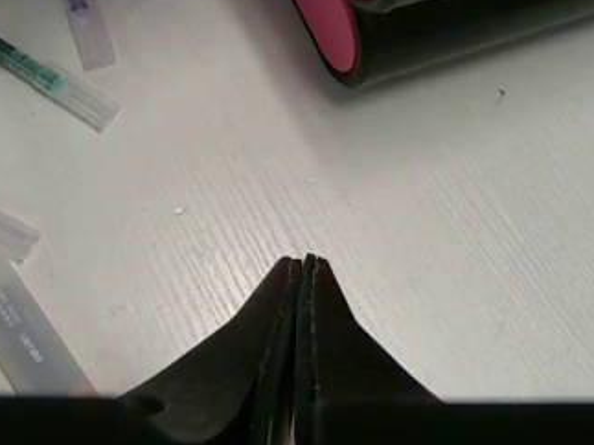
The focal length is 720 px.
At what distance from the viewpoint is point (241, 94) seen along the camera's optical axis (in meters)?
0.356

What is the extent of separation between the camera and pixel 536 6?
13.62 inches

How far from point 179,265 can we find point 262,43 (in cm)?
12.5

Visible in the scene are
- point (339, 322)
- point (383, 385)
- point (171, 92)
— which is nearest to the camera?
point (383, 385)

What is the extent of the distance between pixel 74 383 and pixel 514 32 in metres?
0.264

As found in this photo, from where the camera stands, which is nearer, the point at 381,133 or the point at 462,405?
the point at 462,405

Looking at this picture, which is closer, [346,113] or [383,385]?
[383,385]

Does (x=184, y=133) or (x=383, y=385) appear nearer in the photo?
(x=383, y=385)

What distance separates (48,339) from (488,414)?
0.964 ft

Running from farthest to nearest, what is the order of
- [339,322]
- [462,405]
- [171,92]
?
[171,92]
[339,322]
[462,405]

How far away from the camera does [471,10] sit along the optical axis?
32.9 centimetres

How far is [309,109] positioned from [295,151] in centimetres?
2.5

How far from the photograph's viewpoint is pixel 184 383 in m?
0.085

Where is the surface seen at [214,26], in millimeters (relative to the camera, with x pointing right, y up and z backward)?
(-42, 100, -368)

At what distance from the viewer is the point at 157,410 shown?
74mm

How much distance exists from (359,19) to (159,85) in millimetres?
106

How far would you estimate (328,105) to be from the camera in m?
0.359

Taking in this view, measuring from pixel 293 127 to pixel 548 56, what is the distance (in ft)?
0.494

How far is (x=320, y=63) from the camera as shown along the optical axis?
368mm

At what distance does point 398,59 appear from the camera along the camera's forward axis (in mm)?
333

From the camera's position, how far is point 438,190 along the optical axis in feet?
1.146

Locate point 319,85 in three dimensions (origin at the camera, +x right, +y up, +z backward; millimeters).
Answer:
(11, 69, -363)

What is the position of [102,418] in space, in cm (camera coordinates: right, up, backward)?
(-0.9, -0.9, -3.5)
